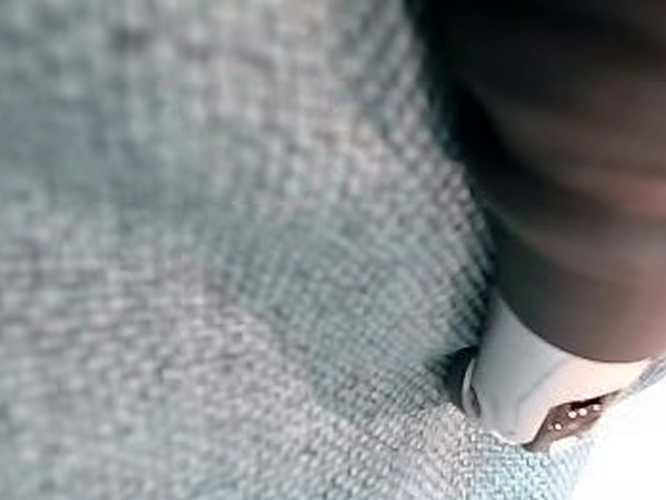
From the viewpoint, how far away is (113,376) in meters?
0.069

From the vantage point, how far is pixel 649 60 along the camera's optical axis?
5.7 cm

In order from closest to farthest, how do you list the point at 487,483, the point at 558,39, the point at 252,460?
the point at 558,39
the point at 252,460
the point at 487,483

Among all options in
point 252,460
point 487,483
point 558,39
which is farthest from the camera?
point 487,483

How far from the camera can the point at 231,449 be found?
78 millimetres

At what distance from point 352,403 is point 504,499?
0.160 feet

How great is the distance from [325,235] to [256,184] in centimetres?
1.2

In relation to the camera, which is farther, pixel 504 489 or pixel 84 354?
pixel 504 489

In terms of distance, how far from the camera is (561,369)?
7.8cm

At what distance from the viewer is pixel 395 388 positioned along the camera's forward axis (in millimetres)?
90

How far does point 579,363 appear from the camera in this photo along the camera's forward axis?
0.076 meters

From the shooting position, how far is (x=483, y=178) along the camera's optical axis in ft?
0.251

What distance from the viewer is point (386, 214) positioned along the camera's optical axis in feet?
0.258

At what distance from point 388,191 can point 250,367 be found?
29mm

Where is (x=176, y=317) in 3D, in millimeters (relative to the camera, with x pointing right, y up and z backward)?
(-18, -8, -72)

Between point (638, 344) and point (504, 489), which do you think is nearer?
point (638, 344)

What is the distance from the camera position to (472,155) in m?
0.077

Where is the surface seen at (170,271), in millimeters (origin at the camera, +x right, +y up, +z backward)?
(-18, -3, -70)

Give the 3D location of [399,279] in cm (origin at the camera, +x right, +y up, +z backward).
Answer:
(1.0, -0.4, -8.4)

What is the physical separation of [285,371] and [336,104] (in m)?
0.036

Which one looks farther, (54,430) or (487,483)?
(487,483)

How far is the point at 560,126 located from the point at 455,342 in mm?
41
